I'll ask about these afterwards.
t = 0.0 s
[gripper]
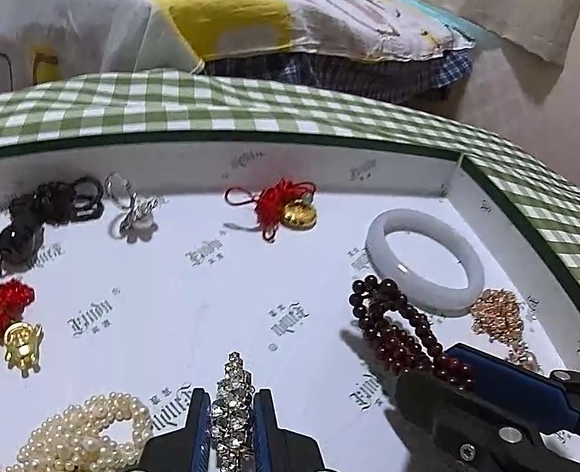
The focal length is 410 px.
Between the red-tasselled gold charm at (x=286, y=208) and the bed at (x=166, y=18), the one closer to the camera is the red-tasselled gold charm.
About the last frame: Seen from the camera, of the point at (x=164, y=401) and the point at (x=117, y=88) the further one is the point at (x=117, y=88).
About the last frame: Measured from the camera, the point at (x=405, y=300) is 156 mm away.
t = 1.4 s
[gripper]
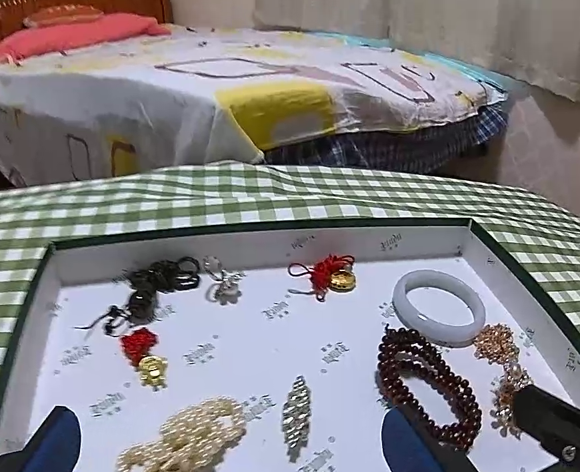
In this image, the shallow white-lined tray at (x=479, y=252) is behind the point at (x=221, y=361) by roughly 101 mm.
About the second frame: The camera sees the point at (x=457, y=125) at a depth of 1155 mm.
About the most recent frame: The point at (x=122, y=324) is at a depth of 230 mm.
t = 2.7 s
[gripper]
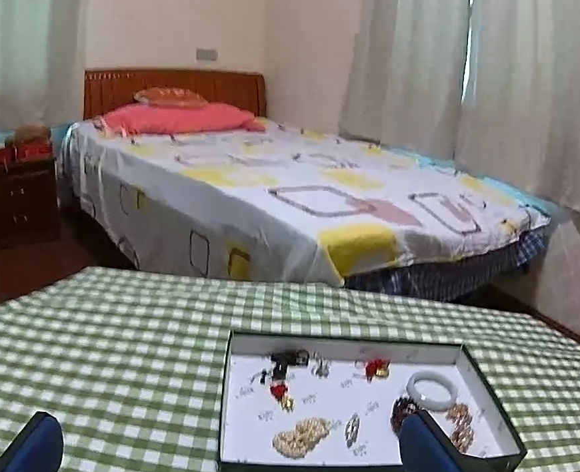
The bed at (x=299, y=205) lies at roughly 950 mm from the camera.
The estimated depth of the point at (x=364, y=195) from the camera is 1168 mm.
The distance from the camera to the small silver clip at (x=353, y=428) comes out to 407 mm.
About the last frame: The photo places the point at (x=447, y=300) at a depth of 1204 mm.
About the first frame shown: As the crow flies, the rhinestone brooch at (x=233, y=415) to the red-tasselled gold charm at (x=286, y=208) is 114 mm.
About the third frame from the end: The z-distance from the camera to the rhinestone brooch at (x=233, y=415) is 118 mm.
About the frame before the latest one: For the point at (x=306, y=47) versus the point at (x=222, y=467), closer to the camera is the point at (x=222, y=467).
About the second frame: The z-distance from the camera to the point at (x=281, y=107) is 557 mm.
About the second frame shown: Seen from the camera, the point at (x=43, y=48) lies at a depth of 1515 mm.
